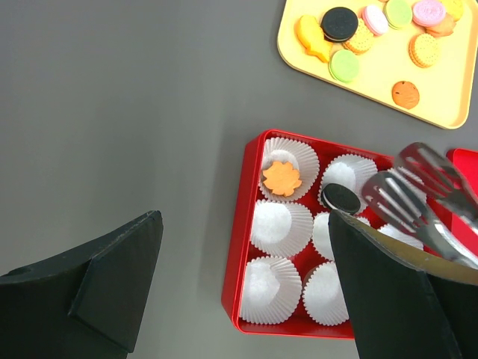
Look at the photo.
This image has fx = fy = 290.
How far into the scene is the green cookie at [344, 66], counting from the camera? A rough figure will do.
approx. 38 centimeters
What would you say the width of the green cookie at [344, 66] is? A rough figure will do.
approx. 4 centimeters
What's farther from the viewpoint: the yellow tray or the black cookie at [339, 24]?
the yellow tray
